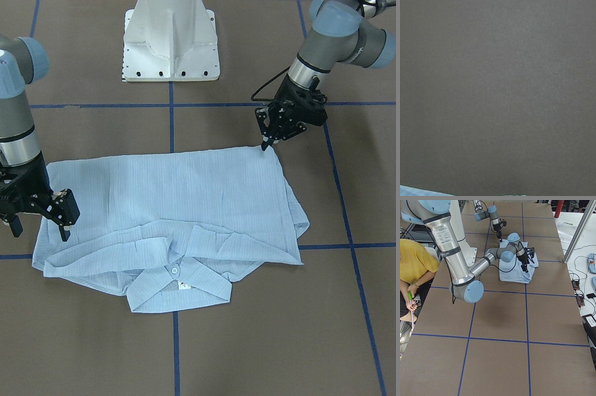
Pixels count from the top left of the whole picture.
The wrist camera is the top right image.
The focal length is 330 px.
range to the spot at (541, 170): 290 millimeters
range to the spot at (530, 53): 337 millimeters
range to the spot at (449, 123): 308 millimeters
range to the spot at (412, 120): 310 millimeters
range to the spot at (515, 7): 360 millimeters
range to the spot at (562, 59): 333 millimeters
